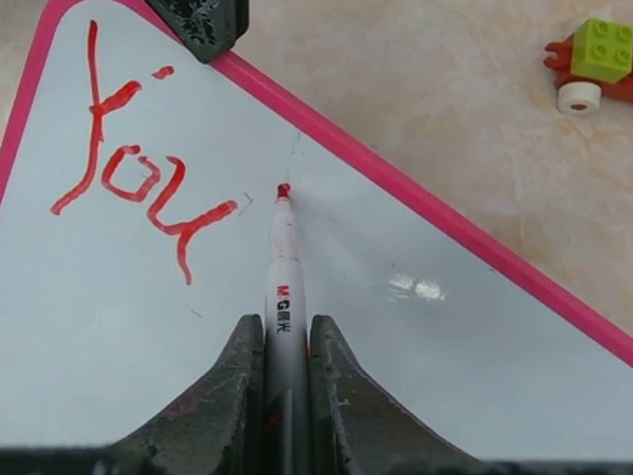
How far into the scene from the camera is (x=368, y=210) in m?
0.182

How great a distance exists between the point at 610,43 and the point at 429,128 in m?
0.127

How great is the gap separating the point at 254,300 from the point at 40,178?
8.5 cm

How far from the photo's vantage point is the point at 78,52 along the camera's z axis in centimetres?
18.9

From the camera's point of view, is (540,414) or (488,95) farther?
(488,95)

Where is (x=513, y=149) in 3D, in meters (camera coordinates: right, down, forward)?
(0.136, -0.061, 0.432)

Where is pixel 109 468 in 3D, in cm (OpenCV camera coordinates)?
(-1.1, 1.3, 3.4)

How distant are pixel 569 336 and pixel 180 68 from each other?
0.450 ft

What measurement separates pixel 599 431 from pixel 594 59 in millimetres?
289

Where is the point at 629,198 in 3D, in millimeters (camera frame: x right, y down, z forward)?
(220, -27, 437)

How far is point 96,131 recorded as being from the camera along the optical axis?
0.199 metres

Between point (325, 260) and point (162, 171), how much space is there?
59 mm

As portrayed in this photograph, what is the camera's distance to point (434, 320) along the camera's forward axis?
0.191m

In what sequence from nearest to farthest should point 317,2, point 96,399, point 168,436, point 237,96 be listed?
1. point 168,436
2. point 237,96
3. point 96,399
4. point 317,2

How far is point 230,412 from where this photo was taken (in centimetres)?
8.6

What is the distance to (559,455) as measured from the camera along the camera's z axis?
19.8 cm

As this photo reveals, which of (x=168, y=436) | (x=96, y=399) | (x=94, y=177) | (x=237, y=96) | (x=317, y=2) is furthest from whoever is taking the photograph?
(x=317, y=2)

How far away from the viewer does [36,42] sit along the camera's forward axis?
0.191 m

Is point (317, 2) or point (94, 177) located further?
point (317, 2)

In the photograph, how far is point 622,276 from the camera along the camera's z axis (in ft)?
1.395

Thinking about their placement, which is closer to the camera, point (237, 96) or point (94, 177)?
point (237, 96)

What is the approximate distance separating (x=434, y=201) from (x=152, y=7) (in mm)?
94

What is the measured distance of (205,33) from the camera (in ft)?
0.553
